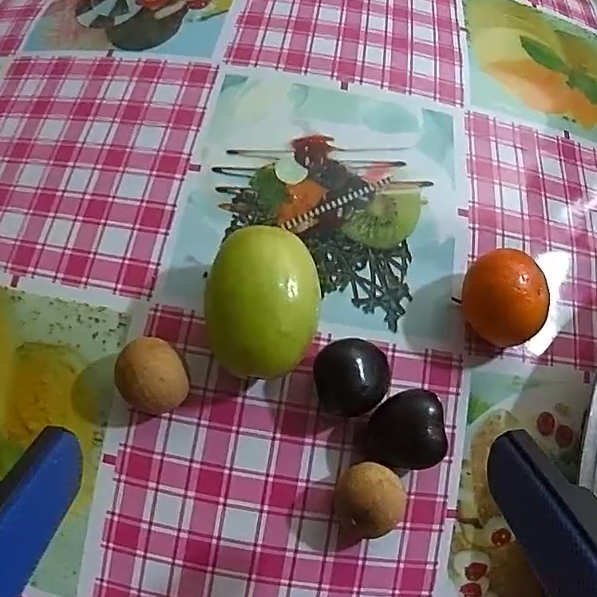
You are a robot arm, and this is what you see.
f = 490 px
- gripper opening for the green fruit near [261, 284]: 3.7 centimetres
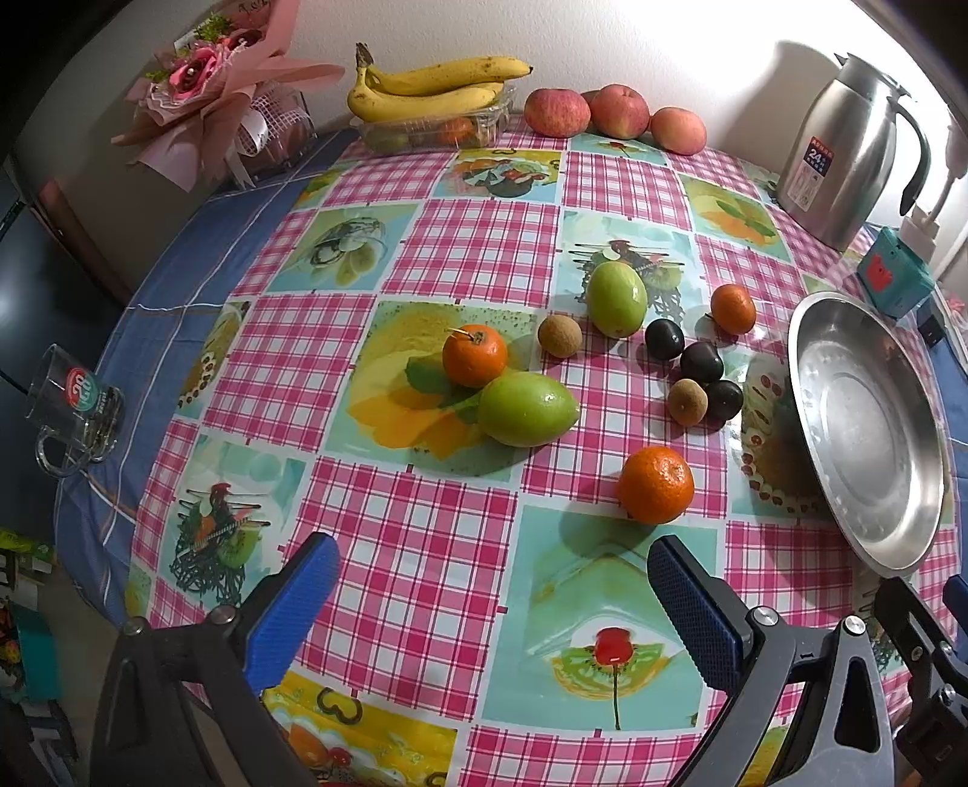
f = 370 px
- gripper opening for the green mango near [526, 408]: 5.0 centimetres
